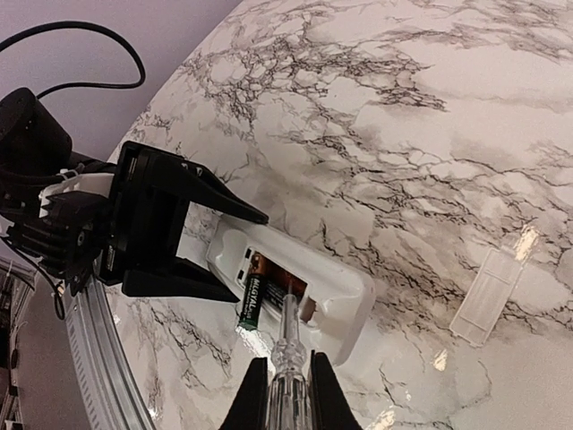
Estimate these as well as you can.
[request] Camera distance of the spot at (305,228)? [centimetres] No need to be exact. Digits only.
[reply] 24
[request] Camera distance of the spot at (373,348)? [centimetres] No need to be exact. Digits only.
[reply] 17
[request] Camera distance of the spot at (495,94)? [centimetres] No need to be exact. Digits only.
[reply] 19
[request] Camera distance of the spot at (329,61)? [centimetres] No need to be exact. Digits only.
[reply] 31
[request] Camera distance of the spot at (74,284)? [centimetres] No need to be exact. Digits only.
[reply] 42
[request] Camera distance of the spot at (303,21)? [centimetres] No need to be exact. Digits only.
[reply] 38
